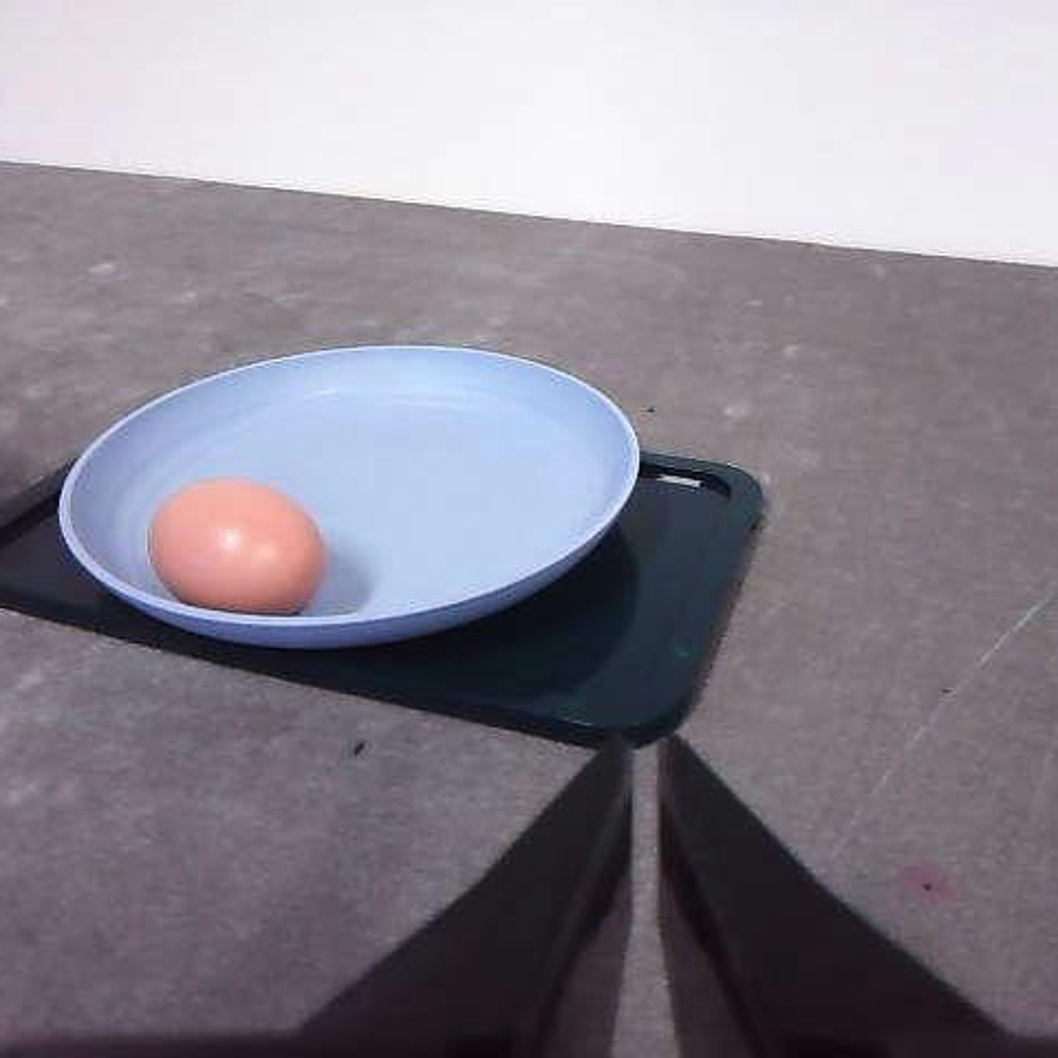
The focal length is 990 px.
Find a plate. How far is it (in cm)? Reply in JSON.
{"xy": [457, 474], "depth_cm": 39.7}
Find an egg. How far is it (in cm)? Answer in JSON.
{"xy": [232, 545], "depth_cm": 29.6}
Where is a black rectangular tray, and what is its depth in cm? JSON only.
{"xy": [600, 655], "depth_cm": 31.7}
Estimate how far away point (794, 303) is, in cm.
60.4
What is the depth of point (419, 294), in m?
0.599
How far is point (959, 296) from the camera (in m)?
0.625
